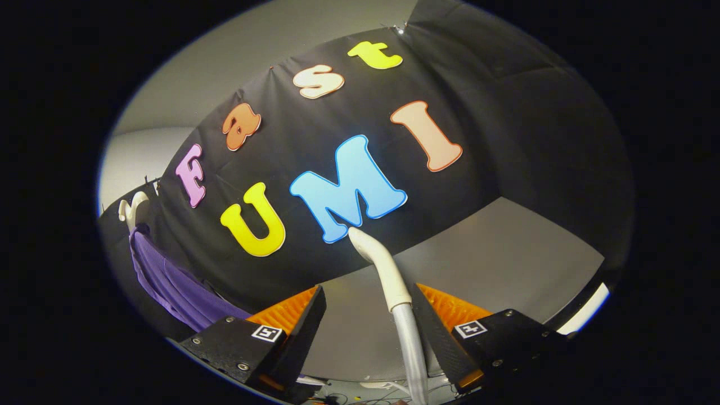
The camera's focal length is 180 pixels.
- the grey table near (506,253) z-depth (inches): 9.4
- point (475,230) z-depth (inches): 13.3
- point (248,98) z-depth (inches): 22.1
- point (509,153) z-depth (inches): 19.8
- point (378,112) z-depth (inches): 22.5
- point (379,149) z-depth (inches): 23.5
